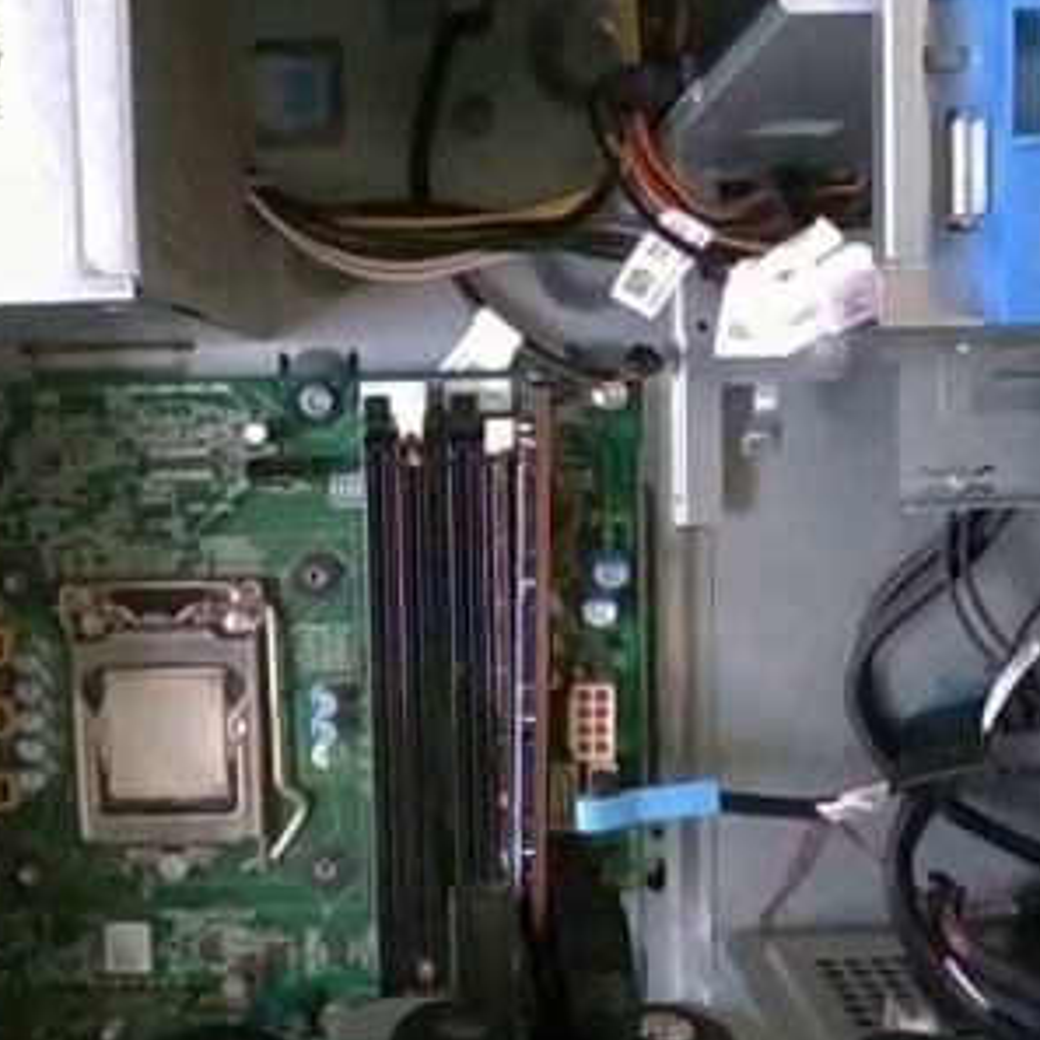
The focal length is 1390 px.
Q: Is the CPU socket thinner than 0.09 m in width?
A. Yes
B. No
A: A
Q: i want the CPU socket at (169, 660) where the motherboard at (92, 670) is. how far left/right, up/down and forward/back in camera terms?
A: 0.019 m left, 0.003 m down, 0.001 m back
